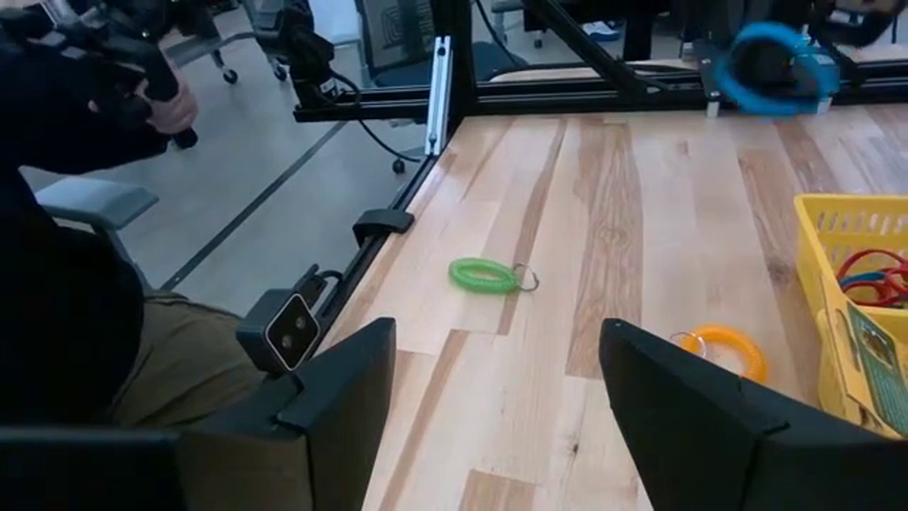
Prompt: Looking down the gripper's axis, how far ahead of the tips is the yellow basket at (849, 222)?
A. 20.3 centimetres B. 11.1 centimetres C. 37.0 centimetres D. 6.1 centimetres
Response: A

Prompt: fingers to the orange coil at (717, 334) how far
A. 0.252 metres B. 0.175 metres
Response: A

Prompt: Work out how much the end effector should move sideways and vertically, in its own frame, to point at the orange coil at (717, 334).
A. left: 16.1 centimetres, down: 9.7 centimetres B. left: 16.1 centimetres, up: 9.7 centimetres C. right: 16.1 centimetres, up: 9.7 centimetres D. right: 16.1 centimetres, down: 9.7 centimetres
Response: D

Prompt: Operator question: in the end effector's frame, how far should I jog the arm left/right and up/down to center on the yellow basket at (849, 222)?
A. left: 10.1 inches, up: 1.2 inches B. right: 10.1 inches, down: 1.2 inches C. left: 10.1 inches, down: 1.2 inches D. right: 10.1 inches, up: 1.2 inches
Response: B

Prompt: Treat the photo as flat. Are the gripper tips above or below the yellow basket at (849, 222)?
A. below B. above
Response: A

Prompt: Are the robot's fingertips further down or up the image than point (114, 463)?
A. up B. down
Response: A

